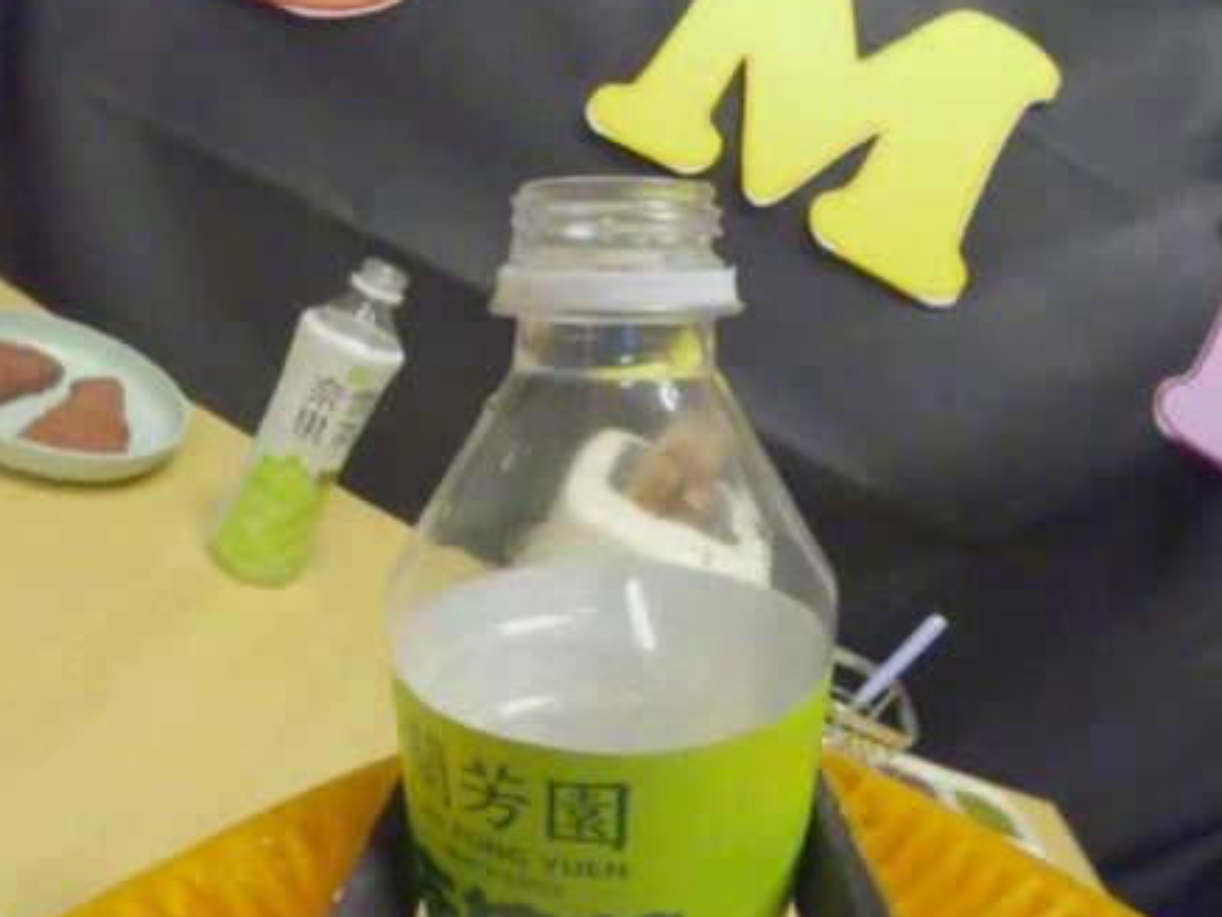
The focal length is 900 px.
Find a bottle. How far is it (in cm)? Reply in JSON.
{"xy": [616, 580], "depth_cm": 10.3}
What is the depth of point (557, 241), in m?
0.11
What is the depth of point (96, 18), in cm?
61.5
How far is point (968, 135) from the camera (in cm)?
67.5
